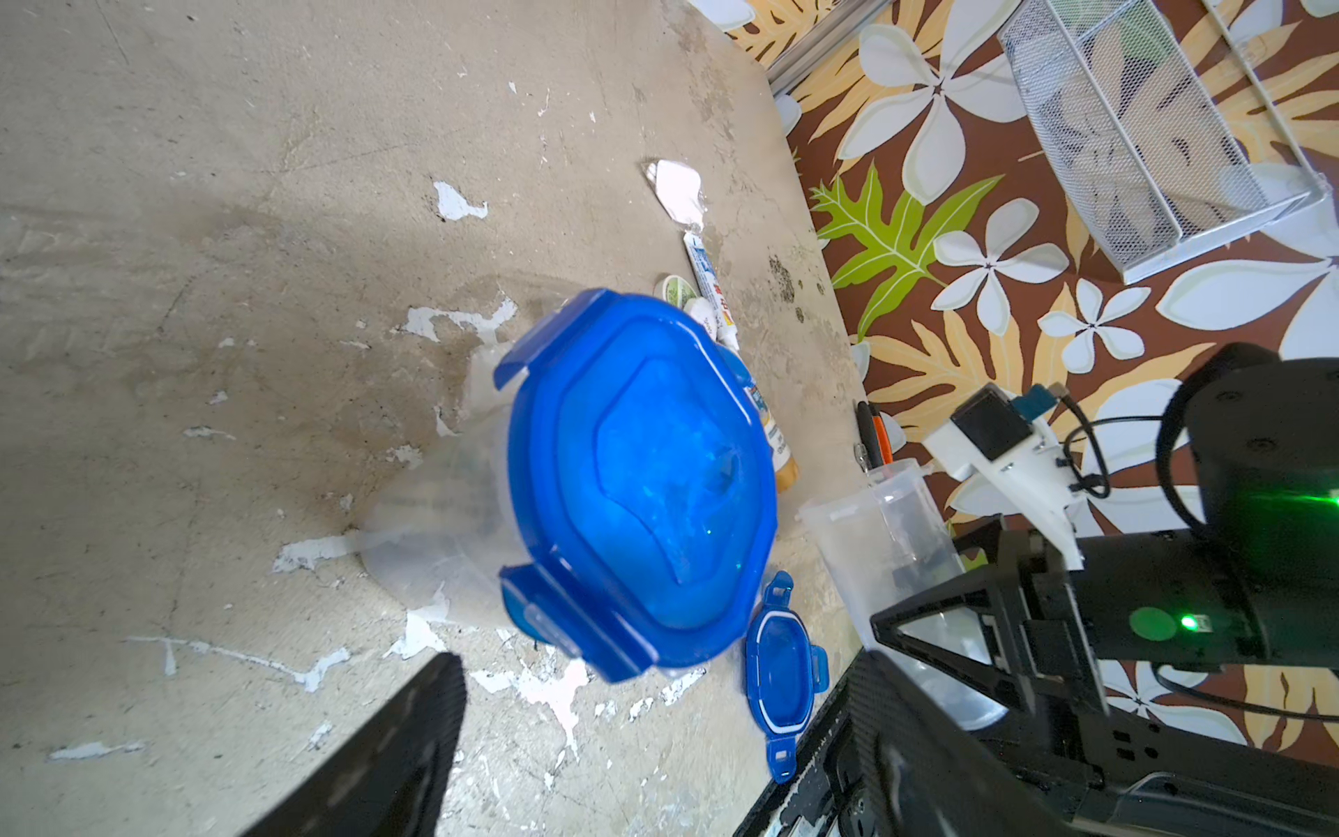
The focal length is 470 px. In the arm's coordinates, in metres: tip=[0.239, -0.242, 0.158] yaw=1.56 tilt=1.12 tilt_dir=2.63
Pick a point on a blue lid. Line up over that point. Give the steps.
Blue lid: pixel (637, 477)
Where the gripper would land: (667, 679)
Error right in the picture ≈ -0.010 m
Error up in the picture ≈ 0.038 m
Picture right, in the arm's axes = (cos(yaw), sin(yaw)) = (cos(1.56), sin(1.56)) = (0.011, 1.000)
Picture up, in the arm's axes = (-sin(yaw), cos(yaw)) = (-1.000, 0.011)
Move = error right × picture right + error up × picture up = -0.010 × (0.011, 1.000) + 0.038 × (-1.000, 0.011) = (-0.038, -0.010) m
Goal = tip + move = (0.239, -0.242) + (-0.038, -0.010) = (0.201, -0.252) m
Distance to move = √((-0.038)² + (-0.010)²) = 0.039 m
Lined up before moving (within 0.02 m)? 0.039 ≥ 0.02, so no
